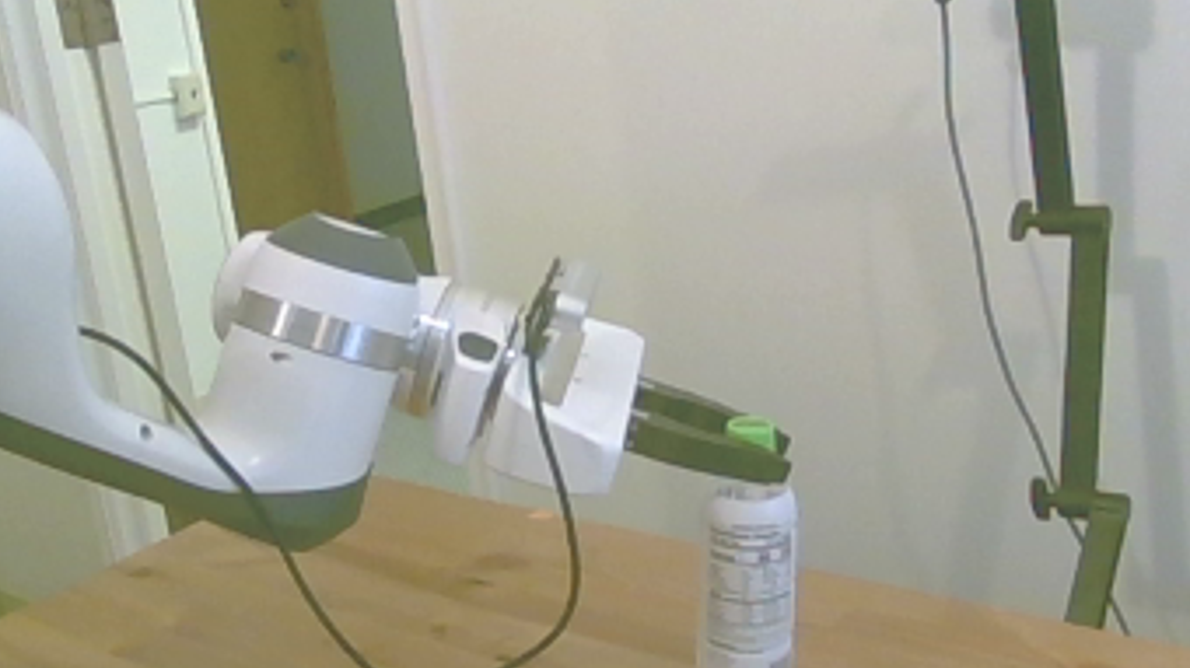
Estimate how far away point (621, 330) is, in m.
0.914
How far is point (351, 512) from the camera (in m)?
0.744
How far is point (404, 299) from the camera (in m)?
0.738
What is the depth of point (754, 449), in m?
0.811
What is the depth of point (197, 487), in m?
0.688
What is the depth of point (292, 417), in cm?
71.6
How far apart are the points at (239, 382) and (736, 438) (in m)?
0.290
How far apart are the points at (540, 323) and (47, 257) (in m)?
0.371
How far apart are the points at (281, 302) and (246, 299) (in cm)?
2.8
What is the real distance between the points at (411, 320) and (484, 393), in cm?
5.7
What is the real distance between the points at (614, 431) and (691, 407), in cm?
10.1
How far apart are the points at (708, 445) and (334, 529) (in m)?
0.225
